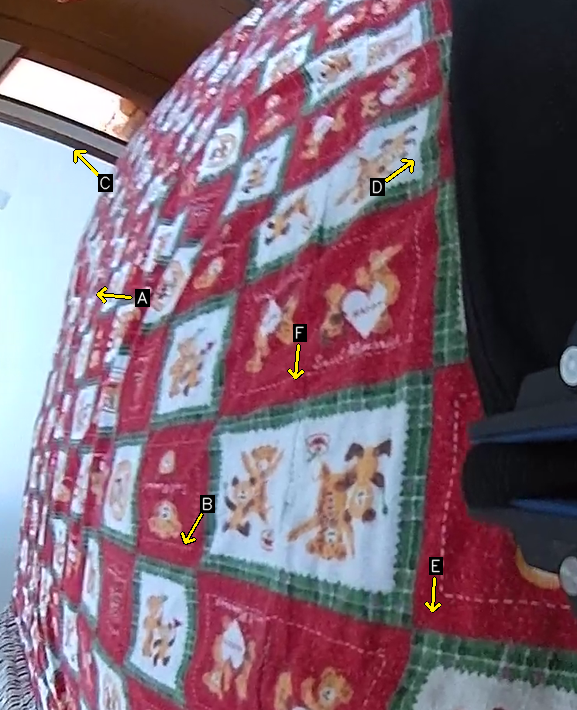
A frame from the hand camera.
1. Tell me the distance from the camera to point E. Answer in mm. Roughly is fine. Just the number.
136
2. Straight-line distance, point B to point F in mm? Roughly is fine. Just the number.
132
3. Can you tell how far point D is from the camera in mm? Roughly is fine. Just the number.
236
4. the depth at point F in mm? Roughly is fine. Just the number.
244
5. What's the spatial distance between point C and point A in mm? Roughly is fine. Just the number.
1936
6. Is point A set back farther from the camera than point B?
yep
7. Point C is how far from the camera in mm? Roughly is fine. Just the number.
2226
